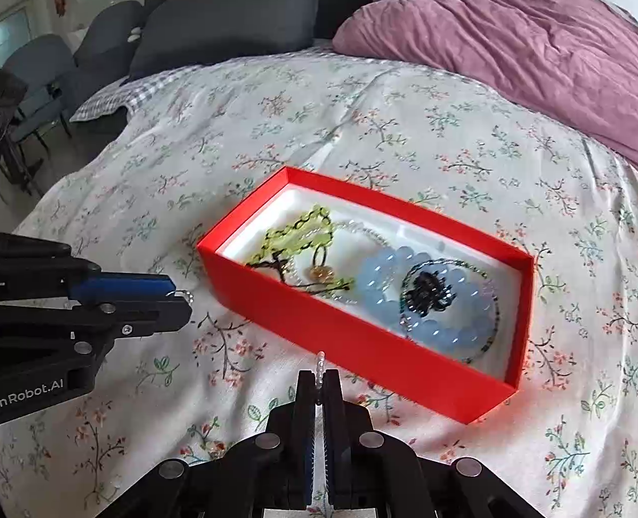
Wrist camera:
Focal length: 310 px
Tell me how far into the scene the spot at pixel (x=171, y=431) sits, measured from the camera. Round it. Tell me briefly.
Estimated at 15 cm.
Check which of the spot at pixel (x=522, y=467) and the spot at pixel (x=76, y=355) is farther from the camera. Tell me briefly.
the spot at pixel (x=522, y=467)
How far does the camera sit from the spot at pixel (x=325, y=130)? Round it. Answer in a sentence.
I'd say 36 cm.
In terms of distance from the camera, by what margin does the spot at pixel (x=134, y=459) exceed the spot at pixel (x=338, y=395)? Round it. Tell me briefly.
About 3 cm further away.
